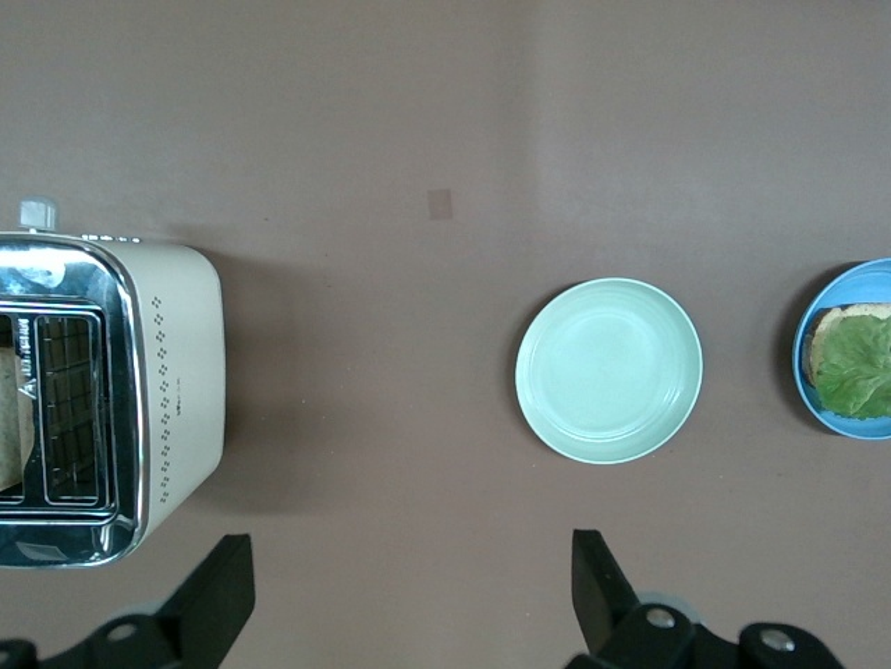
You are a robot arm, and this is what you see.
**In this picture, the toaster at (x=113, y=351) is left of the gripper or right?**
Left

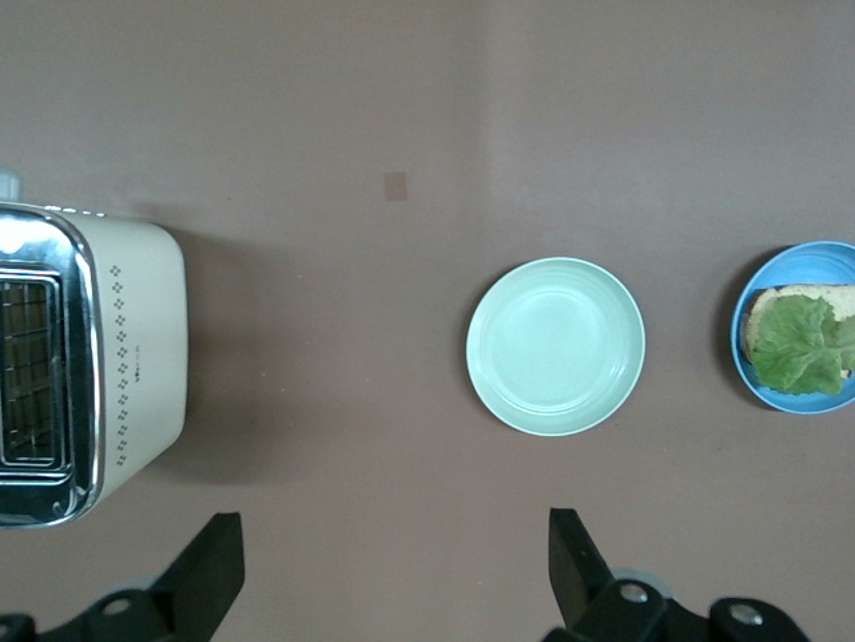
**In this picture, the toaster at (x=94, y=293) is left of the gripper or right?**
Left

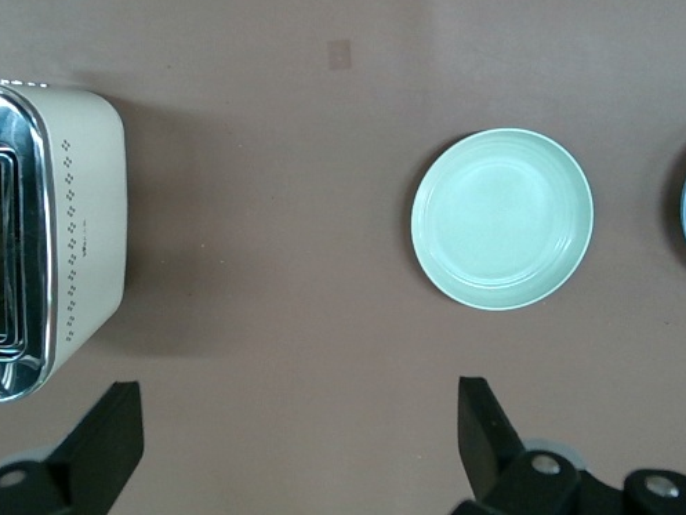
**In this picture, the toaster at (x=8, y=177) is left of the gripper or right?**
Left

